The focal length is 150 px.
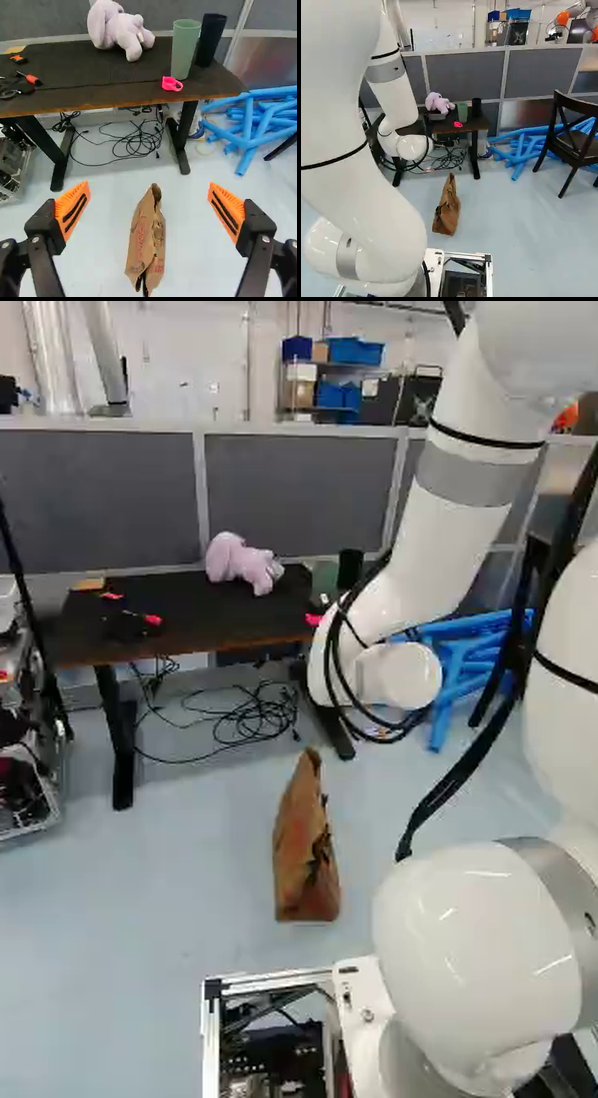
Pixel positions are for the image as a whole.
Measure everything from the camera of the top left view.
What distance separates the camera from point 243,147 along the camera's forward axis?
1058 mm

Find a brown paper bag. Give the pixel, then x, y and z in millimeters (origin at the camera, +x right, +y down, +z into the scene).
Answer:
(147, 238), at (-4, 349, 555)

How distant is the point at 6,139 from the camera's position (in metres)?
0.88

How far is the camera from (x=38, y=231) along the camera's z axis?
10.2 centimetres

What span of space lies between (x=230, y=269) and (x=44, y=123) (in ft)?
5.54

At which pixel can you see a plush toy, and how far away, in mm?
[120, 30], 662 mm

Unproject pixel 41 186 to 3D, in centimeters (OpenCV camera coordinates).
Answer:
(-73.8, 26.2, 100.2)

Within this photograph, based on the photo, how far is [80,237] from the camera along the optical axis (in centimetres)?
81.2

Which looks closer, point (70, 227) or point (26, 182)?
point (70, 227)

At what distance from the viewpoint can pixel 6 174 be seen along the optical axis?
0.84m

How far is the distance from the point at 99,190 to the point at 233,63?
135.1 cm

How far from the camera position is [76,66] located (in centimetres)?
67.5

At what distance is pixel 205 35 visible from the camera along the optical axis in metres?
0.60

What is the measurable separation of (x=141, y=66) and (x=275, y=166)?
47.48 inches

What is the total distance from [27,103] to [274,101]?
1.84 metres

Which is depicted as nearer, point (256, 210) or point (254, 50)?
point (256, 210)

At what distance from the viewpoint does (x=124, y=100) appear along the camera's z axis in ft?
1.73

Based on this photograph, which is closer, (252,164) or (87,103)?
(87,103)

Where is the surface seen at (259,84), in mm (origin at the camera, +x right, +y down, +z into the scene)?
(978, -564, 1301)
